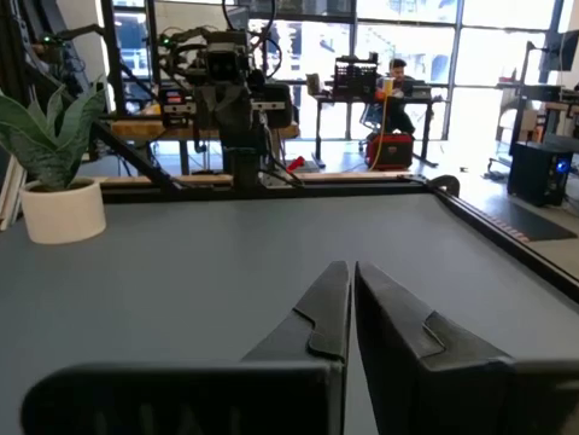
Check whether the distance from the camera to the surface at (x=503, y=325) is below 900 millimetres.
yes
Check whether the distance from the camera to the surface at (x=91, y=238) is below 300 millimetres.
no
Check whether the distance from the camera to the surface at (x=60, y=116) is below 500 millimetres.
no
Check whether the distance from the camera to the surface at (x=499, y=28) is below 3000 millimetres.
no
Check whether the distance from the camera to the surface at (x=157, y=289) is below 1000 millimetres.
yes
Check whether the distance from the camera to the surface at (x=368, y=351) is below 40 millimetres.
no
